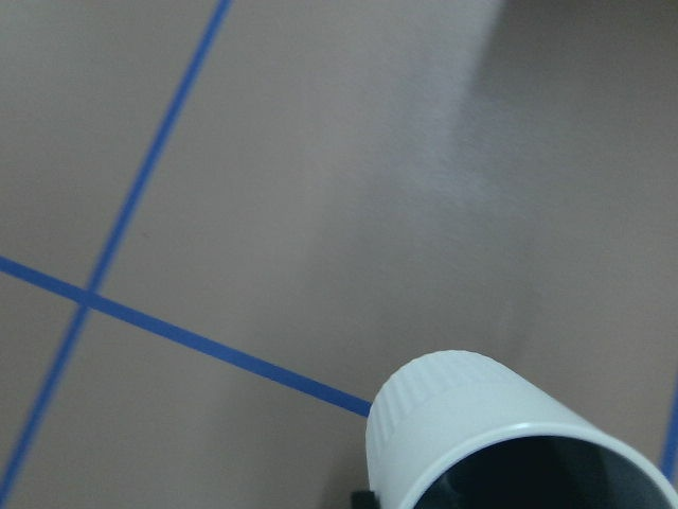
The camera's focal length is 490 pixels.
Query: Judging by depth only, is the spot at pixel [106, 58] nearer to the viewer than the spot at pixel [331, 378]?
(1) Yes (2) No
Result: 2
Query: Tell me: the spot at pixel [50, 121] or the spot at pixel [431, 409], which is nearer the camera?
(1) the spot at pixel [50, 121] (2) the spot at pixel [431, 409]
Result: 2
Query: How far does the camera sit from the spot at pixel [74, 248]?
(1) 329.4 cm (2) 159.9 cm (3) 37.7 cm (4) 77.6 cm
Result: 3
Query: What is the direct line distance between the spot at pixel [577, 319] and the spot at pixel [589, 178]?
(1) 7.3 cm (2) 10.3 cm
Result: 2
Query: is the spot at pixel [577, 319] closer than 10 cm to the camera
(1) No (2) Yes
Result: 1
